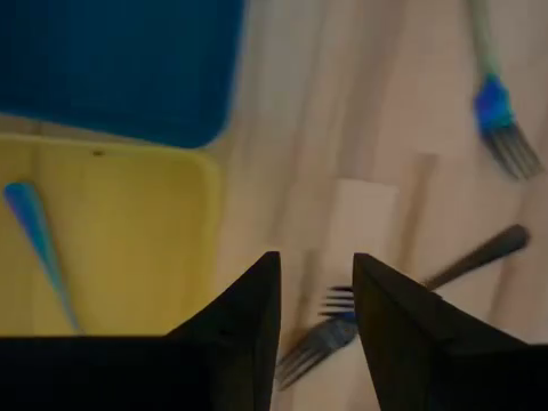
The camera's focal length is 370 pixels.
Depth-wise, along the approach, the dark fork seen at column 331, row 335 lies in front of the fingers by 117 mm.
Along its own axes, the gripper should go toward the dark fork seen at column 331, row 335 by 17 mm right and 116 mm down.
